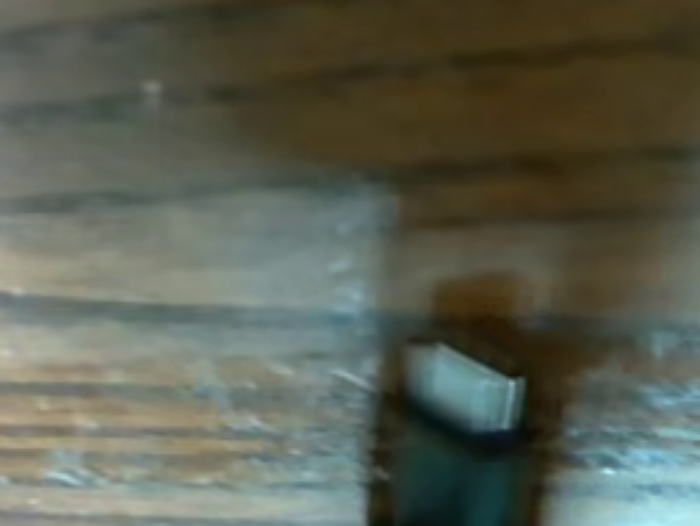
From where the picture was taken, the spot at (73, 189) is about 7 centimetres away.
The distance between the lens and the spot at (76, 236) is 8 centimetres.
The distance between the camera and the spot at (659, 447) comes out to 8 centimetres.
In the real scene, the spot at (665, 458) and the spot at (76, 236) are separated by 6 centimetres, point to point.
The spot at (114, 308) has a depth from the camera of 8 centimetres.
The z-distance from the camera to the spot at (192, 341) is 8 centimetres.
